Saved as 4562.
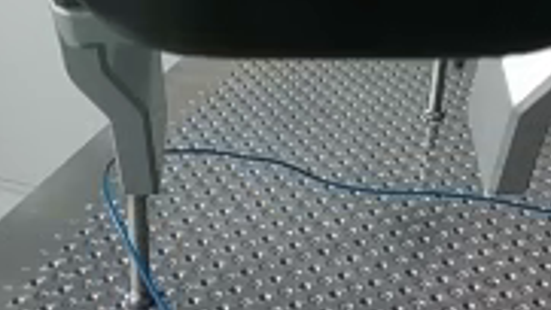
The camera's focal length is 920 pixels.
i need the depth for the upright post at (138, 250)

54.5 cm

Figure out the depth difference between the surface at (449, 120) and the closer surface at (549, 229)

13.9 cm

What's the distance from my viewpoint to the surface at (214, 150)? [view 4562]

72.2 cm

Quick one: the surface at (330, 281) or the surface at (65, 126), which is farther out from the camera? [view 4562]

The surface at (65, 126)

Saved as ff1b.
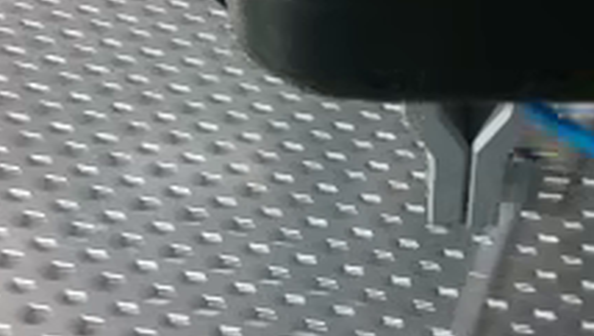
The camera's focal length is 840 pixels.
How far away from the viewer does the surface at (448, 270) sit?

35.1 cm

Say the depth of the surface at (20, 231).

35.6 cm

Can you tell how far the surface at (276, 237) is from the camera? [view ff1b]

36.3 cm

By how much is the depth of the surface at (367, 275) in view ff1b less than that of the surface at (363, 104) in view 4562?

46.8 cm

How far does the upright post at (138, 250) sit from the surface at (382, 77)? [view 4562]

38.7 cm

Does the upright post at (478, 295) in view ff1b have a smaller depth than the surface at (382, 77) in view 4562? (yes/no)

Yes

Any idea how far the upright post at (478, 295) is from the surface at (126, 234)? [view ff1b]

15.1 cm

